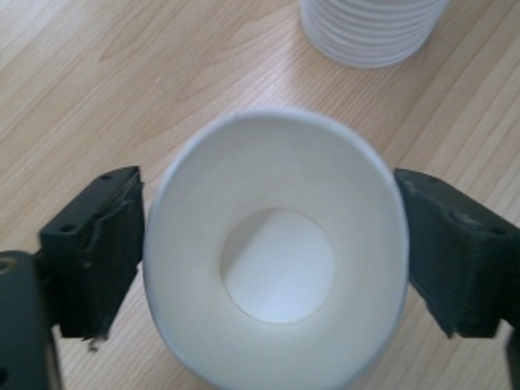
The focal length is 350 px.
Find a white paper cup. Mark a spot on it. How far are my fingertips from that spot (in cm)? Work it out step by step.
Where the fingertips would meet: pixel (275, 201), depth ≈ 11.2 cm
White paper cup: pixel (366, 33), depth ≈ 16.4 cm
Ahead = object depth - fingertip depth = 16.4 - 11.2 = 5.2 cm
Right of the fingertips ≈ 4.7 cm
Down from the fingertips ≈ -7.8 cm
Distance = √(ahead² + right² + down²) = √(5.2² + 4.7² + (-7.8)²) = 10.5 cm
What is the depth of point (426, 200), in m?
0.085
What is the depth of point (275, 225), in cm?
17.3
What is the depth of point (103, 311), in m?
0.075
